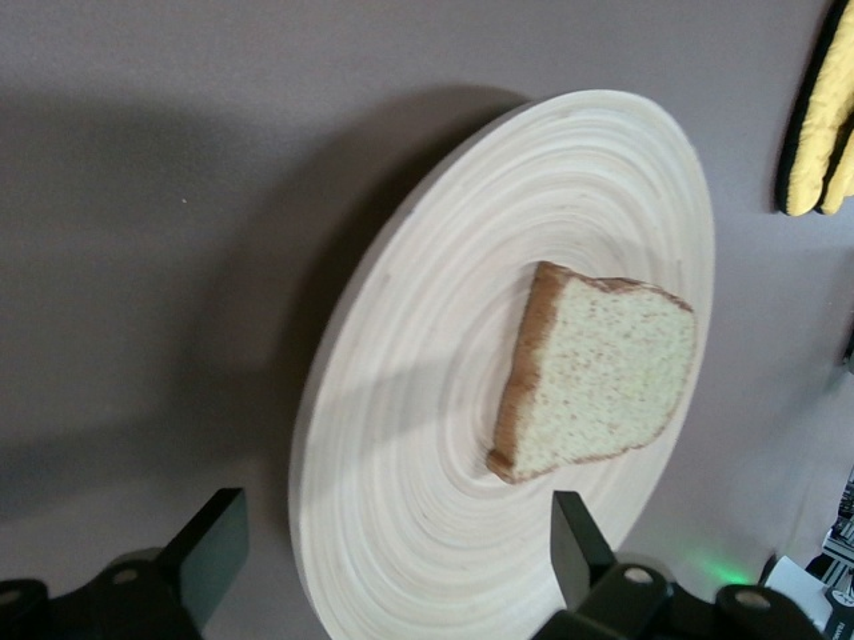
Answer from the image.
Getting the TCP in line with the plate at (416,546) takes 0.3 cm right and 5.2 cm down.
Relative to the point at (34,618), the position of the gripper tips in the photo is higher.
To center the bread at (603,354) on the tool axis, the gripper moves 10.7 cm right and 3.5 cm up.
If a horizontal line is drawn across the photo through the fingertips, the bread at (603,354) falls above it.
